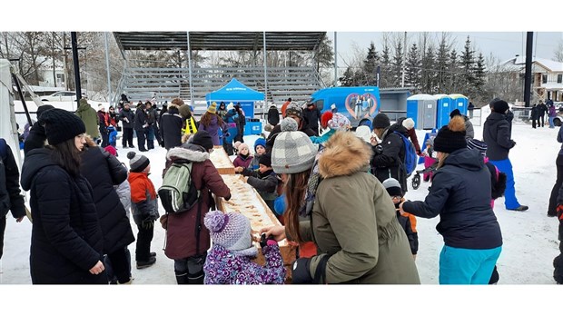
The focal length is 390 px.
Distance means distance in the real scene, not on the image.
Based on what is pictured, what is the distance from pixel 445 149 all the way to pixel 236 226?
1.64m

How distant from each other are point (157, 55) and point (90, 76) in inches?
464

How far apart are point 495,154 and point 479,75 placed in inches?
1637

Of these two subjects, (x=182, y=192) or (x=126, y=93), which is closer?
(x=182, y=192)

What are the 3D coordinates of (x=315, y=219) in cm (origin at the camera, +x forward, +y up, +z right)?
(171, -27, 15)

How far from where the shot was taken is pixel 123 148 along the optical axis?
1284cm

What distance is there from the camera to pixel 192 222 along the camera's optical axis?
9.90ft

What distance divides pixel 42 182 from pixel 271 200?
7.70 ft

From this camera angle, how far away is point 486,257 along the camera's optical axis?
108 inches

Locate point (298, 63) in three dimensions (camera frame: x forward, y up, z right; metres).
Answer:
(37.25, 9.00, 1.59)

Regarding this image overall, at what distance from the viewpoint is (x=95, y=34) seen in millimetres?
27031

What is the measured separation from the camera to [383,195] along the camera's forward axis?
1.69m

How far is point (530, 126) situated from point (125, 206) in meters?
20.6

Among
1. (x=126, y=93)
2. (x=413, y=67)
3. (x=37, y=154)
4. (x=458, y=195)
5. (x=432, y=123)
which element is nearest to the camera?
(x=37, y=154)

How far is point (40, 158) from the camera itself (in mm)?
2197

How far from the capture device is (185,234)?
3012 mm

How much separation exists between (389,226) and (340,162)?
0.37 m

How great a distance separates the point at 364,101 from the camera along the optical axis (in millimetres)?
17562

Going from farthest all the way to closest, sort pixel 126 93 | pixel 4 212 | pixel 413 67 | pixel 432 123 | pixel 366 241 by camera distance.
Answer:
1. pixel 413 67
2. pixel 126 93
3. pixel 432 123
4. pixel 4 212
5. pixel 366 241

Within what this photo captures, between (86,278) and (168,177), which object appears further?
(168,177)

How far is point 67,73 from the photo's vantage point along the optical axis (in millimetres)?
36500

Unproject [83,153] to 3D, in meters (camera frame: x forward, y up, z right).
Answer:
(2.96, 0.04, -1.49)

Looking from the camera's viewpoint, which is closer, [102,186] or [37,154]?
[37,154]
